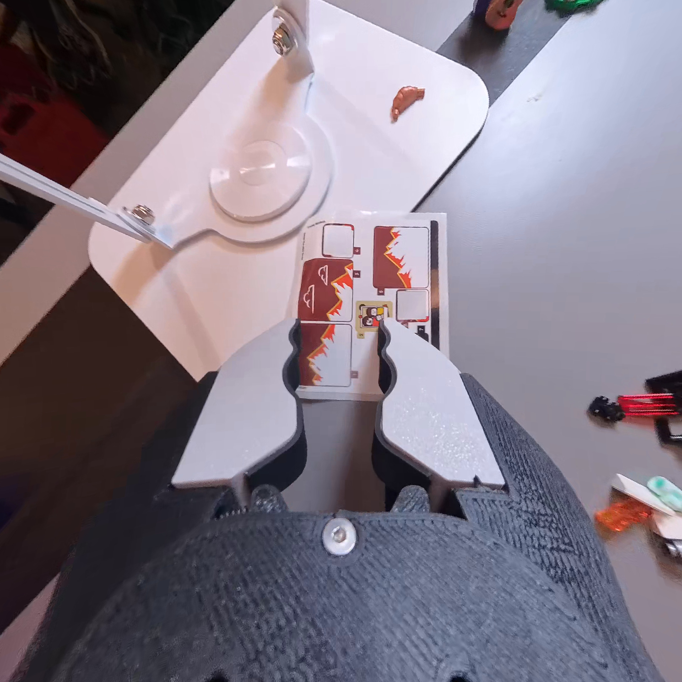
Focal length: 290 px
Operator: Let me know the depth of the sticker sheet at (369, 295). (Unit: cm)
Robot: 14.9
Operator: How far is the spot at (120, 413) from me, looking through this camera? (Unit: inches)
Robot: 6.8
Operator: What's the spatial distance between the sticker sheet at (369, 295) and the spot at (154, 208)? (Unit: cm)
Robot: 15.0
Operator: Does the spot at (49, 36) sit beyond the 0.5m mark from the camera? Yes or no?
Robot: yes
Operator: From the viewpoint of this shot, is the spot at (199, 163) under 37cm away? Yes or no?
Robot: yes
